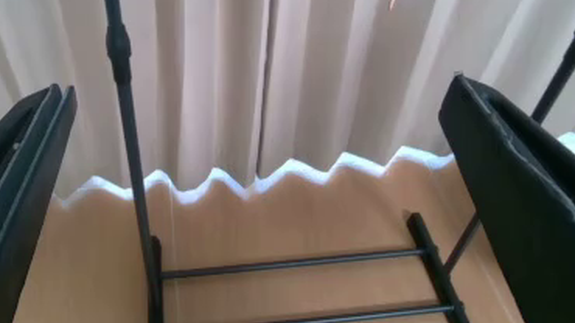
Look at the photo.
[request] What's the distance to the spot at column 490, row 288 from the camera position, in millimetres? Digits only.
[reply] 1450
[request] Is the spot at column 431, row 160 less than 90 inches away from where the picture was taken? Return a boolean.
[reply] True
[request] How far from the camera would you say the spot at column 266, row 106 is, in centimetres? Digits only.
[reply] 131.1
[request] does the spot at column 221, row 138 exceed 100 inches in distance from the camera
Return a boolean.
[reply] False
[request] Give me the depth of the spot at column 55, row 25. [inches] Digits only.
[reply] 41.6
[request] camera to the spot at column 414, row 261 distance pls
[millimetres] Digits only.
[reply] 1474
